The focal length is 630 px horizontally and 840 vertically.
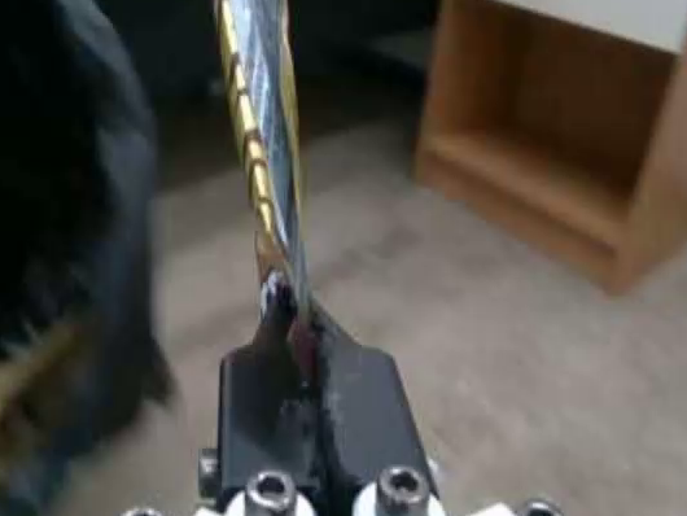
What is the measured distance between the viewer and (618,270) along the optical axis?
1.046m

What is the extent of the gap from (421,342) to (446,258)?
20.6cm

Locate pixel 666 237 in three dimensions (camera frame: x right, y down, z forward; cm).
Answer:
(53.2, -2.0, 115.9)

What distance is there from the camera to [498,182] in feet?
3.807

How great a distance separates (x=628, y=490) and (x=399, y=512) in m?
0.722

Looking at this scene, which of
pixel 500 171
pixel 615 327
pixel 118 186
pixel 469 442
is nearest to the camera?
pixel 118 186

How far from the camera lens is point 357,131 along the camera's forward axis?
141.6 centimetres

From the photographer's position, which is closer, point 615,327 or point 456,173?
point 615,327

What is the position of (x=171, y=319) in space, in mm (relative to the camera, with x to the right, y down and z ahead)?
(-232, 62, 820)

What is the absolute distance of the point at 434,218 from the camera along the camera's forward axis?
3.809 feet

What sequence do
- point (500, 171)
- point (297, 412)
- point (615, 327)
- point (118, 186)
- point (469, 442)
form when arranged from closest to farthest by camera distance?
1. point (297, 412)
2. point (118, 186)
3. point (469, 442)
4. point (615, 327)
5. point (500, 171)

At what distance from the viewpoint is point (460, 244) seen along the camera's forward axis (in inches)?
43.34

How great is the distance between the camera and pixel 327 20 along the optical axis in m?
1.154

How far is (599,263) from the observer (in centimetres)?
106.5

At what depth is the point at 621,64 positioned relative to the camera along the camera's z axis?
1.289 m

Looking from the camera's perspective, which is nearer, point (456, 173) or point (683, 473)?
point (683, 473)

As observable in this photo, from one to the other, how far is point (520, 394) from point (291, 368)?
75.1 centimetres

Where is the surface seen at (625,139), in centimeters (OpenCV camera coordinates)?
(51.8, -16.2, 129.8)

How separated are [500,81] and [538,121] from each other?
4.00 inches

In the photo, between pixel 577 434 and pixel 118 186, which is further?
pixel 577 434

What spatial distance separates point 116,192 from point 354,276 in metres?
0.683

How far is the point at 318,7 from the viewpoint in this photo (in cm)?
112.3

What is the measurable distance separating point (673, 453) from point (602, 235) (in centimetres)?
32.8
